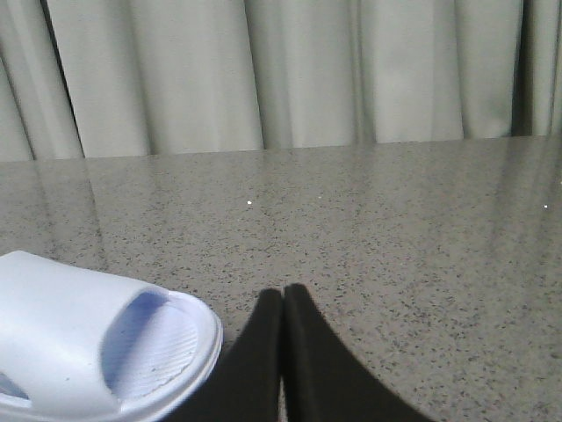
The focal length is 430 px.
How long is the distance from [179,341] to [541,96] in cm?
62.6

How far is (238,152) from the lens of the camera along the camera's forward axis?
0.626 metres

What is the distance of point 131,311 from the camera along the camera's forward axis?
22.3 centimetres

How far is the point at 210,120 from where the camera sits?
0.626 meters

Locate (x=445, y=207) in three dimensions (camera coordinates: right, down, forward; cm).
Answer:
(15.1, 0.6, 40.5)

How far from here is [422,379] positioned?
0.215m

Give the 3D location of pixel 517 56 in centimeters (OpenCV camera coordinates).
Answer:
(33.2, -20.7, 61.8)

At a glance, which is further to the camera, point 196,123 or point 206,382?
point 196,123

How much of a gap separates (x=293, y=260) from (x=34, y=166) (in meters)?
0.462

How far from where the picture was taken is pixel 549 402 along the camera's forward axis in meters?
0.198

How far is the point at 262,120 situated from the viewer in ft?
2.083

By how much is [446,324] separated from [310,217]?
17.4 centimetres

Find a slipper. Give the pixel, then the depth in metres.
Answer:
(79, 338), 0.192 metres

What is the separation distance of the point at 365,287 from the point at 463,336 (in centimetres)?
6.9

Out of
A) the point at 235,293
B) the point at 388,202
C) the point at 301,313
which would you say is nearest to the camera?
the point at 301,313

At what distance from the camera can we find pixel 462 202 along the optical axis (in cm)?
41.4

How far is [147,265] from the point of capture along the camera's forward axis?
33.3 centimetres

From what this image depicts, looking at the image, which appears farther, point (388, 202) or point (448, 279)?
point (388, 202)
